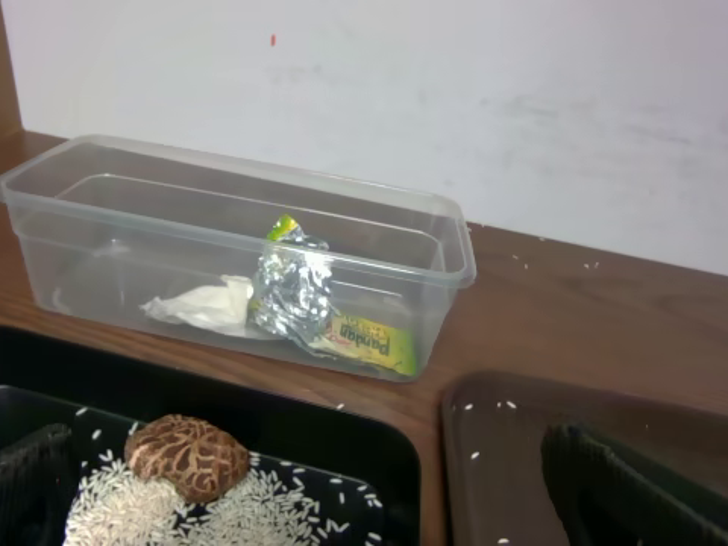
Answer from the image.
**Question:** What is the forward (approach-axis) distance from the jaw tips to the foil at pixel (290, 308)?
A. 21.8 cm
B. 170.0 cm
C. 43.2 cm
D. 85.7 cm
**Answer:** A.

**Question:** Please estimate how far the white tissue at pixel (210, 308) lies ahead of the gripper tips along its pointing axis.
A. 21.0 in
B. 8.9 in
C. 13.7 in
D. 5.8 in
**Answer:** B.

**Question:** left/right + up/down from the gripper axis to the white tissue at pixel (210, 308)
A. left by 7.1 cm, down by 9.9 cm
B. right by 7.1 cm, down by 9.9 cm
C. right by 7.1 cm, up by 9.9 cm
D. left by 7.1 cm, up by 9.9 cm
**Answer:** A.

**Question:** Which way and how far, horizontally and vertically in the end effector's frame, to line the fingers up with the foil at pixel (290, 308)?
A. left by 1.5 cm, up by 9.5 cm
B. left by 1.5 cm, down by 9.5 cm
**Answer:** B.

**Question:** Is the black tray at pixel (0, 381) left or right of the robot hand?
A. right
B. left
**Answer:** B.

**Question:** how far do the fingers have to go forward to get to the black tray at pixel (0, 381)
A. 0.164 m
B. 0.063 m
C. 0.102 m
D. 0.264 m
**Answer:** A.

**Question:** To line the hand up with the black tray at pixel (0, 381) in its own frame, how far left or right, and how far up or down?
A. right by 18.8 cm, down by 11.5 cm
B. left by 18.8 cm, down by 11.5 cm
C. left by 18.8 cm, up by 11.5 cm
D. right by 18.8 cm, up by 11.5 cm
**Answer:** B.

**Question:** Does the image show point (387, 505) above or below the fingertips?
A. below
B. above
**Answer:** A.

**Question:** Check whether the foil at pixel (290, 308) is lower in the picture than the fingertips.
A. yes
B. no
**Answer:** B.

